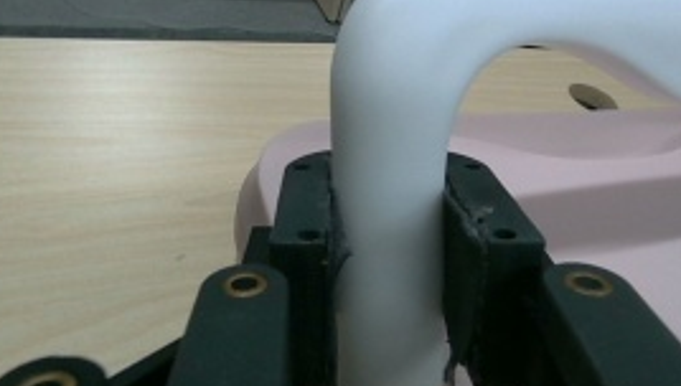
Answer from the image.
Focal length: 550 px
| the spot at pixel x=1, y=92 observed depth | 330 mm |
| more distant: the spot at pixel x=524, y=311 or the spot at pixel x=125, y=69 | the spot at pixel x=125, y=69 |
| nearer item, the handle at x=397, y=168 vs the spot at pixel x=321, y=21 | the handle at x=397, y=168 |
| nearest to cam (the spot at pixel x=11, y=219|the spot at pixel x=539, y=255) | the spot at pixel x=539, y=255 |
